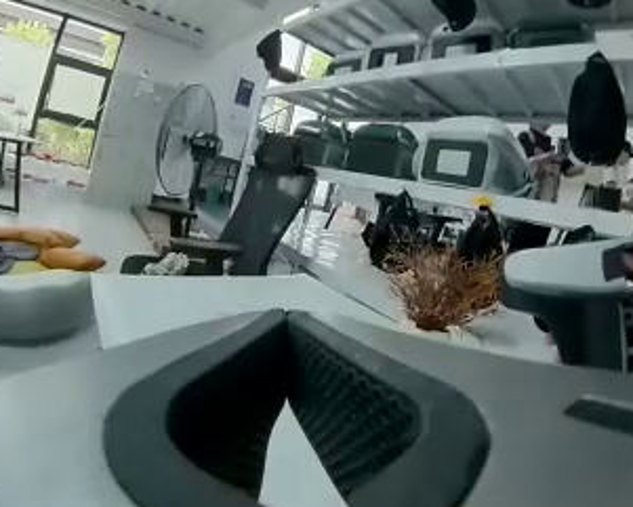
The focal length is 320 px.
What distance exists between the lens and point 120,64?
3.270 metres

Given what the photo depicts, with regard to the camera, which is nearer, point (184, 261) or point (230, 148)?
point (184, 261)

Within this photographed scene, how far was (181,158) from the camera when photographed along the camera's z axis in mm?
1815

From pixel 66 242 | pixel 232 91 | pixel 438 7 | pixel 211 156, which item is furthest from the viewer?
pixel 232 91

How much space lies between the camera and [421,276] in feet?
2.008

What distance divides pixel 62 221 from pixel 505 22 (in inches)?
144.24

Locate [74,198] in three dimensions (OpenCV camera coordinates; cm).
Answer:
(-300.6, -52.9, 329.0)

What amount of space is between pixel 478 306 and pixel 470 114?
3.882 ft

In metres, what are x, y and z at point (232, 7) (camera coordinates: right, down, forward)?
(-0.971, -2.901, 2.942)

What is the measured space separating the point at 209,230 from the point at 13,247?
6.376 feet

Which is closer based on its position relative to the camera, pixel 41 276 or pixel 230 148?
pixel 41 276

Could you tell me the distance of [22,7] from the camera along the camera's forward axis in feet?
7.195

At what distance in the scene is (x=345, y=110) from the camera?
174.6cm

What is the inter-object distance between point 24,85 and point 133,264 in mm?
3855

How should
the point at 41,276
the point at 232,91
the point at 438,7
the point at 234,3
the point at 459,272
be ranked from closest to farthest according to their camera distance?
the point at 459,272, the point at 438,7, the point at 41,276, the point at 234,3, the point at 232,91

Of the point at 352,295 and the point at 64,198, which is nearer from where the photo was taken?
the point at 352,295

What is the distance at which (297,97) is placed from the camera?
1.626 meters

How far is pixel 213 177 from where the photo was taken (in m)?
4.626

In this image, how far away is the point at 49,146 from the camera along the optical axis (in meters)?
3.164

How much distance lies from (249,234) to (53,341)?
101.3cm

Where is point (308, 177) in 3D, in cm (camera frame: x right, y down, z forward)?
(-2.9, -28.0, 116.6)

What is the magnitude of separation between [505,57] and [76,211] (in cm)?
380.9

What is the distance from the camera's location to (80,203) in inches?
126.07
